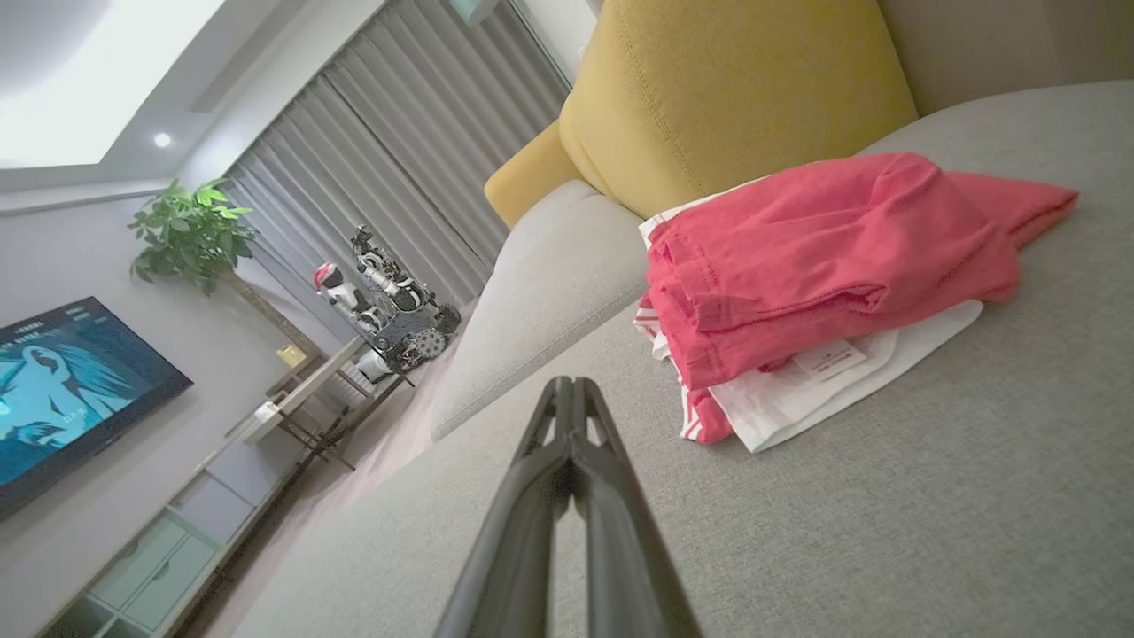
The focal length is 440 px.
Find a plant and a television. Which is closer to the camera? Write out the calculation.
Plant: at (190, 229), depth ~ 272.9 cm
Television: at (89, 379), depth ~ 210.2 cm
Comparison: 210.2 < 272.9
Closer to the camera: television
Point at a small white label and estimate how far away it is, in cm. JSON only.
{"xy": [836, 355], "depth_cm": 22.2}
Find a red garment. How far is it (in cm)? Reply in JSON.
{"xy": [856, 242], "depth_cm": 21.2}
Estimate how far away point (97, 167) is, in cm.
256.1
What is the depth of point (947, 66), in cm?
46.4
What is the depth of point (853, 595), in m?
0.160
